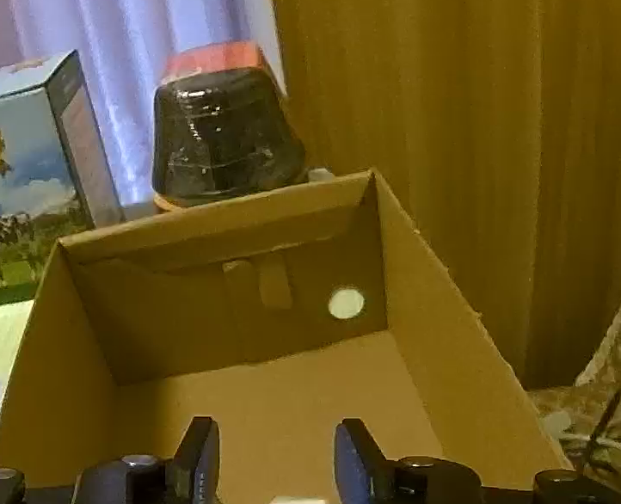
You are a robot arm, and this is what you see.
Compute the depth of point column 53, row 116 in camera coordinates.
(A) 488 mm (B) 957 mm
A
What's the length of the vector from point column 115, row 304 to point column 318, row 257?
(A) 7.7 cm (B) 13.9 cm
B
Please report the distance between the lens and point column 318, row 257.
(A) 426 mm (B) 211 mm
A
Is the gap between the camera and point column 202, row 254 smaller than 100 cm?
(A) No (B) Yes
B
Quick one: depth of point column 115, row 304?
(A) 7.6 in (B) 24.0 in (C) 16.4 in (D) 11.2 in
C
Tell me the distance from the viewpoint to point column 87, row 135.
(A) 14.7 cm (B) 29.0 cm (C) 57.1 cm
C
